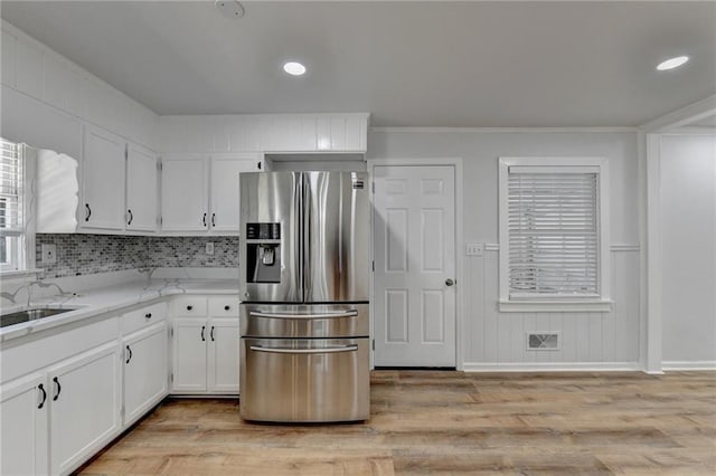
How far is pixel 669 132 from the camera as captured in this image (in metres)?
3.46

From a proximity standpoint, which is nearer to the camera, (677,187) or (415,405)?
(415,405)

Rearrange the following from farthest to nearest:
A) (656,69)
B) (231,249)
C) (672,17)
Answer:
(231,249)
(656,69)
(672,17)

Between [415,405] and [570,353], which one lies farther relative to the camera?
[570,353]

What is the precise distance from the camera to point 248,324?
96.0 inches

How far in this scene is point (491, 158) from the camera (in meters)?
3.47

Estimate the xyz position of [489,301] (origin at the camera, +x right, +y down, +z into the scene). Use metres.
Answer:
(1.30, 0.63, 3.45)

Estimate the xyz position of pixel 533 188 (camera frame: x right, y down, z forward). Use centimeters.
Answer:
(175, -50, 347)

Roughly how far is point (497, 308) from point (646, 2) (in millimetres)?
2566

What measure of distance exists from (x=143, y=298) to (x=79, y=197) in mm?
768

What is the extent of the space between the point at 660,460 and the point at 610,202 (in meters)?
2.29

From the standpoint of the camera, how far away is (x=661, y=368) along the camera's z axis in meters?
3.42

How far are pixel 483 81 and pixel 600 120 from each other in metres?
1.62

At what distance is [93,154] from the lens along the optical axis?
7.69ft

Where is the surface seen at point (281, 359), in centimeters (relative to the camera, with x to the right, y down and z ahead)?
(-53, 83, 239)

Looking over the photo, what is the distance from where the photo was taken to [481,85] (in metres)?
2.46

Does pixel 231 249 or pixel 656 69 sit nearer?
pixel 656 69

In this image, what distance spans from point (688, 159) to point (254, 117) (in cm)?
423

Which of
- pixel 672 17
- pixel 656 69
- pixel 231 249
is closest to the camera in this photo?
pixel 672 17

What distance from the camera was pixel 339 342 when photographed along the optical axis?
95.0 inches

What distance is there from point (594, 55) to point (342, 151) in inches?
71.3

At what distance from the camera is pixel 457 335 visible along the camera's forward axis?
11.2ft

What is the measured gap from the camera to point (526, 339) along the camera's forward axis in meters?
3.44
